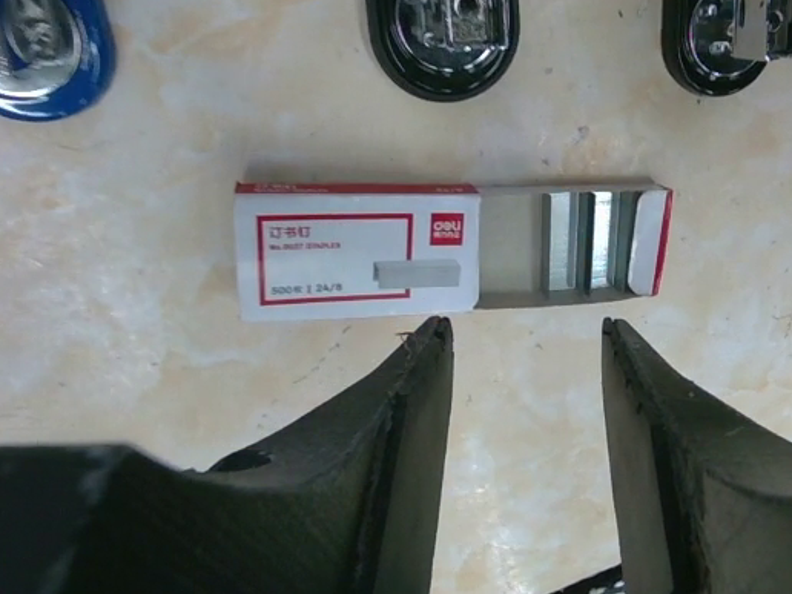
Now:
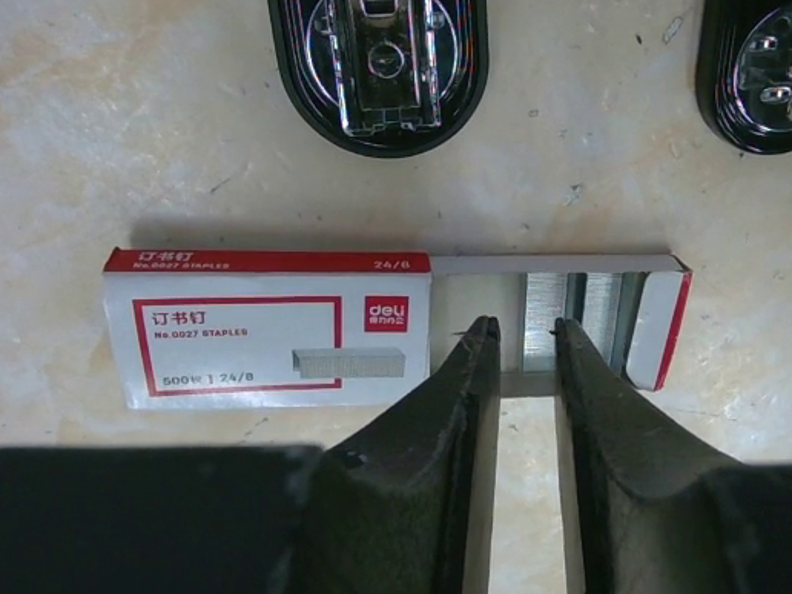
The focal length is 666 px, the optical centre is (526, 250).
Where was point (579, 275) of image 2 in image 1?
[589, 195]
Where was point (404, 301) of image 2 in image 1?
[460, 217]
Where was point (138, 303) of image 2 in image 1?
[260, 218]
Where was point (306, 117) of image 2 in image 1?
[388, 70]
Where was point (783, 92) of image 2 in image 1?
[724, 46]
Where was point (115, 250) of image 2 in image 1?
[237, 183]
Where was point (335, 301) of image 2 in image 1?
[408, 218]
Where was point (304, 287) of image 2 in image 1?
[386, 206]
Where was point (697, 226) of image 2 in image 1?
[671, 160]
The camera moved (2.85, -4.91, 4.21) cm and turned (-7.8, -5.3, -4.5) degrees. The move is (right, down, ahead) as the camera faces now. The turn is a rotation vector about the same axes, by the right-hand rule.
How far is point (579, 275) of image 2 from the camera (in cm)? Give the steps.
Same point in image 1: (589, 195)
Lens distortion: small
With the camera's turn undone = (589, 195) rotated by (7.8, 5.3, 4.5) degrees = (662, 109)
Disparity in y = 109 - 275 = -166 px
Pixels from centre = 109 - 250 = -141 px
Depth = (focal length * move down - pixels from centre * move ahead) / disparity = (666 * (-4.91) - (-141) * 4.21) / (-166) = (-3270.06 - (-593.61)) / (-166) = -2676.45 / (-166) = 16.1 cm
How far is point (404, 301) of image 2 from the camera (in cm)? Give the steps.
Same point in image 1: (460, 217)
Lens distortion: small
With the camera's turn undone = (460, 217) rotated by (7.8, 5.3, 4.5) degrees = (528, 123)
Disparity in y = 123 - 301 = -178 px
Pixels from centre = 123 - 250 = -127 px
Depth = (focal length * move down - pixels from centre * move ahead) / disparity = (666 * (-4.91) - (-127) * 4.21) / (-178) = (-3270.06 - (-534.67)) / (-178) = -2735.39 / (-178) = 15.4 cm
